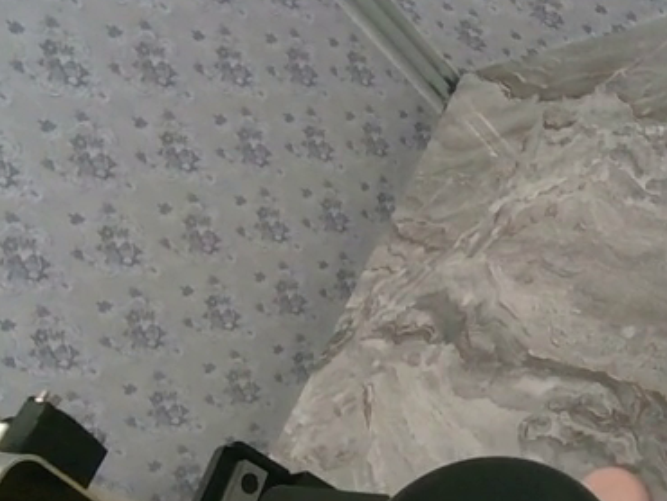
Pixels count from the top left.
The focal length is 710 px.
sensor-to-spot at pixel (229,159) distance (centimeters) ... 79.6
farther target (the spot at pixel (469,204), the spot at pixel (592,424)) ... spot at pixel (469,204)
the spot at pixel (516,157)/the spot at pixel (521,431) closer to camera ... spot at pixel (521,431)
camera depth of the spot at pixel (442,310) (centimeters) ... 66.2
